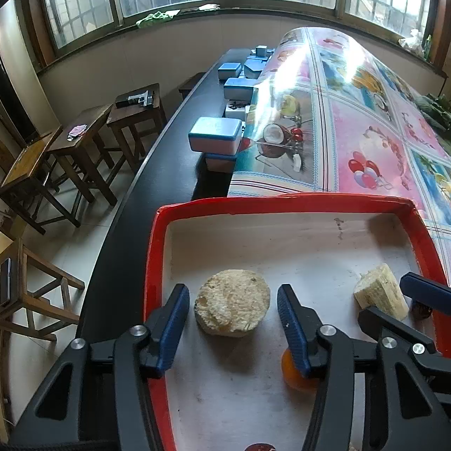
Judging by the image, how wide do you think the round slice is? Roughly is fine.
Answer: roughly 4 centimeters
